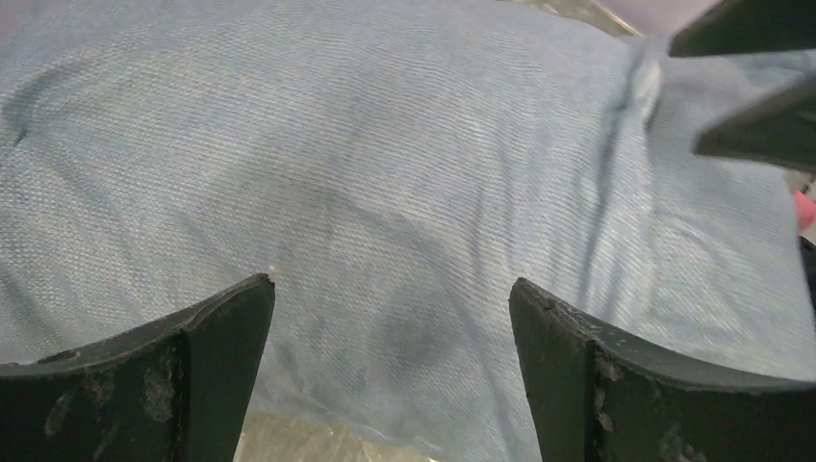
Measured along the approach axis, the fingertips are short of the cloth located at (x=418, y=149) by 9.2 cm.
